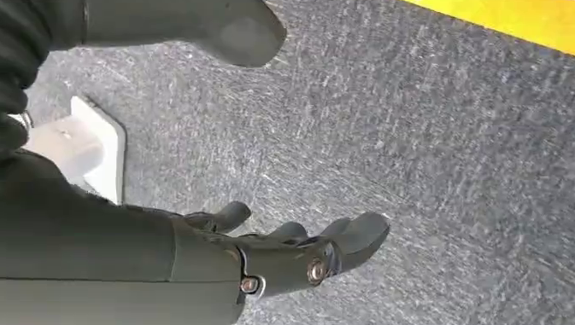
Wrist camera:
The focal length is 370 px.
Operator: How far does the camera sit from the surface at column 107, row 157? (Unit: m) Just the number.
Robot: 1.235
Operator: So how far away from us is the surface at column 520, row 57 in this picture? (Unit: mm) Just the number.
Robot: 525
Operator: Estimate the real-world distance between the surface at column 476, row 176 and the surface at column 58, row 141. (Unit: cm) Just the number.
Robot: 120.4
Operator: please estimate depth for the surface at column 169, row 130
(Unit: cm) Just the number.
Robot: 103.8
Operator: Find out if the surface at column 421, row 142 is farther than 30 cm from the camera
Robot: yes
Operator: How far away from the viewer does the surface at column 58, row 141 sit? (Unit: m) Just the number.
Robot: 1.186
